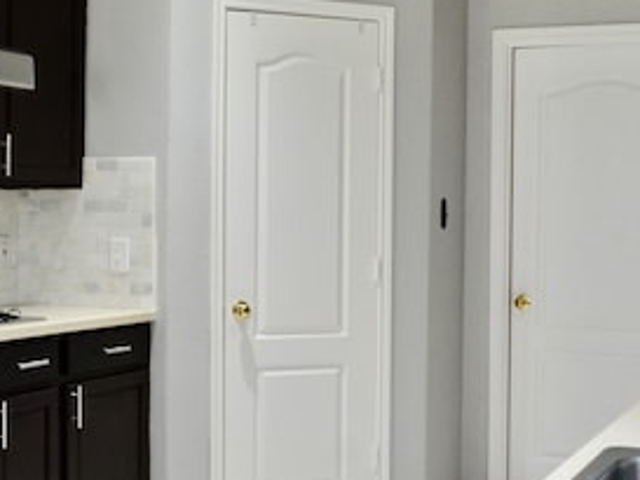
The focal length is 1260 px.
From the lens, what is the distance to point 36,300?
4.85m

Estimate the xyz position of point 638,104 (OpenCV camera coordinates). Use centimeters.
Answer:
(131, -56, 513)

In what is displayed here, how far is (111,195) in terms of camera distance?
470 centimetres

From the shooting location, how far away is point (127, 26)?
467 centimetres

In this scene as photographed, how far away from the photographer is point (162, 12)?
15.1 feet

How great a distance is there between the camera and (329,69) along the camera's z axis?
190 inches

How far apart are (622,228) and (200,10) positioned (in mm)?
1933

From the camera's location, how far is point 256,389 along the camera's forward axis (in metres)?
4.74

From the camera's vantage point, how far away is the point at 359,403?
4906 millimetres

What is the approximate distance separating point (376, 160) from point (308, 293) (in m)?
0.59

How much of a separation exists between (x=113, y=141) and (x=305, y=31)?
2.73ft

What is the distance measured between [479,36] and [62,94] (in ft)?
5.92

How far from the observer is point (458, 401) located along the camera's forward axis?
17.6 feet

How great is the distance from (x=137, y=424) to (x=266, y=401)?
1.63ft

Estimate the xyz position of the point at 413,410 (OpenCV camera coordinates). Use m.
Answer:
(0.38, 0.69, 5.01)

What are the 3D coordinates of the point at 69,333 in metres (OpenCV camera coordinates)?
(-0.83, 0.31, 4.20)

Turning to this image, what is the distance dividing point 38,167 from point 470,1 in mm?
1996

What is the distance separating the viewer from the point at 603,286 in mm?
5178

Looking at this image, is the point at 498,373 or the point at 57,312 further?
the point at 498,373
